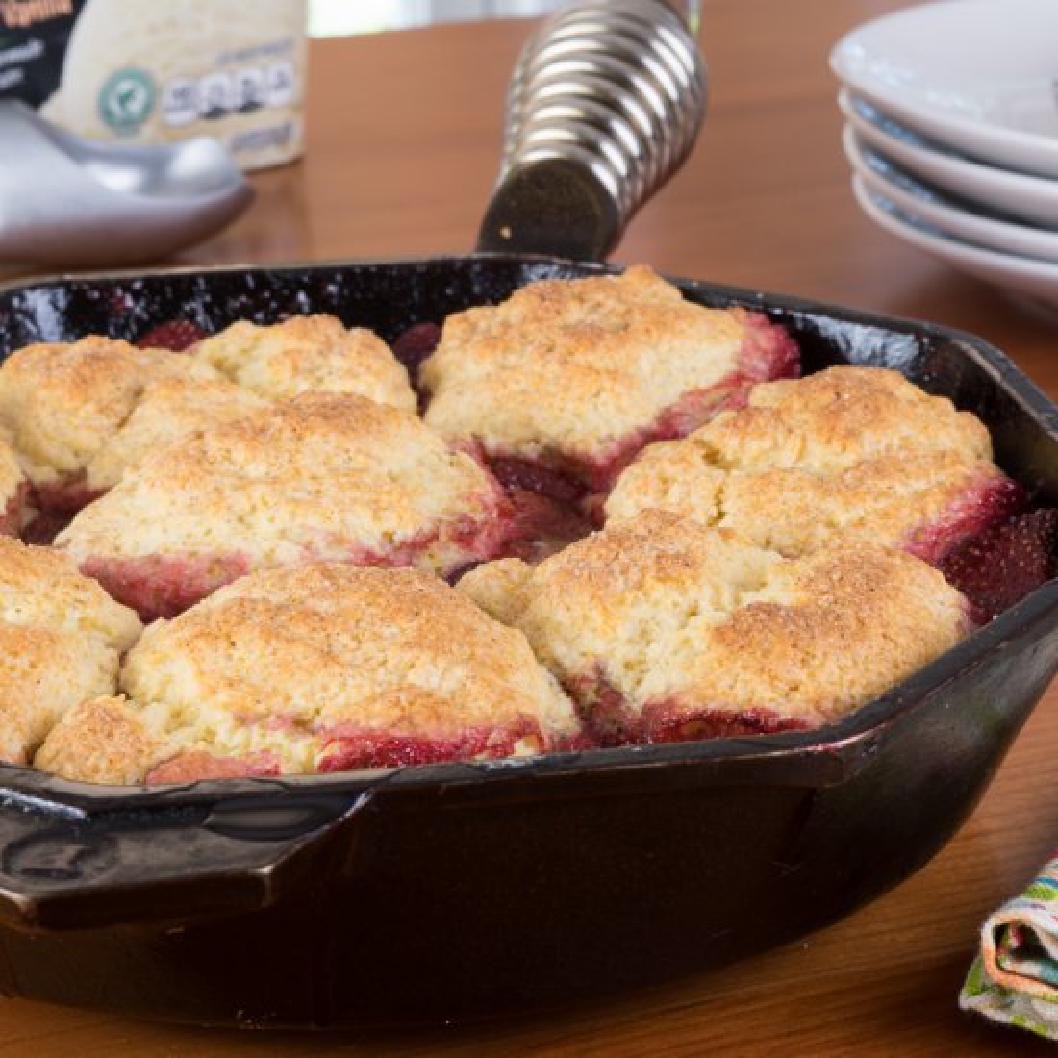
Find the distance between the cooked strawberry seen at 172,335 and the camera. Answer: 0.701m.
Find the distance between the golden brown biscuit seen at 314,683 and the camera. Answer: 0.523m.
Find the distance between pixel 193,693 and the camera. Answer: 0.528m.
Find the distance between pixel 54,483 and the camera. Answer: 0.640m.
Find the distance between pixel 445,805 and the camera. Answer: 0.474m.
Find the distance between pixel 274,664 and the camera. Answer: 0.528m.
